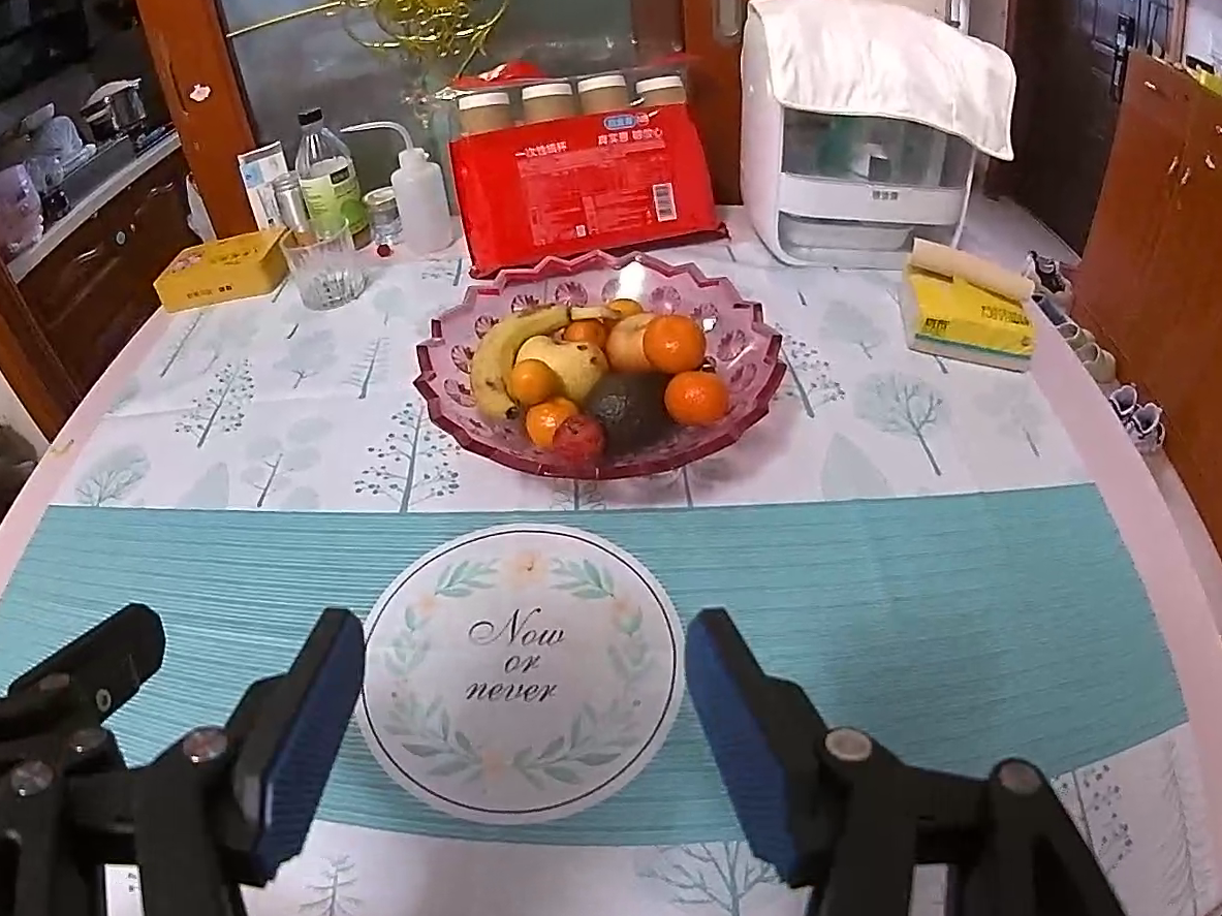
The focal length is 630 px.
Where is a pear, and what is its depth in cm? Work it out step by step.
Pixel: (582, 365)
Endpoints: (535, 337), (596, 383)
Apparent span = √((596 − 535)² + (383 − 337)²) = 76 px
Real span ≈ 6.0 cm
Distance = focal length × real span / apparent span = 630 × 6.0 / 76 = 49.7 cm
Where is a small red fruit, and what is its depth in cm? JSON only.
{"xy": [582, 439], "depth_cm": 41.7}
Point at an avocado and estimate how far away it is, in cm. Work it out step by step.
Pixel: (627, 402)
Endpoints: (592, 417), (665, 408)
Apparent span = √((665 − 592)² + (417 − 408)²) = 74 px
Real span ≈ 5.3 cm
Distance = focal length × real span / apparent span = 630 × 5.3 / 74 = 45.1 cm
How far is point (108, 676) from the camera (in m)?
0.113
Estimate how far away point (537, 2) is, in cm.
63.5
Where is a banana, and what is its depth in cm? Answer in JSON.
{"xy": [496, 355], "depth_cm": 48.3}
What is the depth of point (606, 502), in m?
0.446
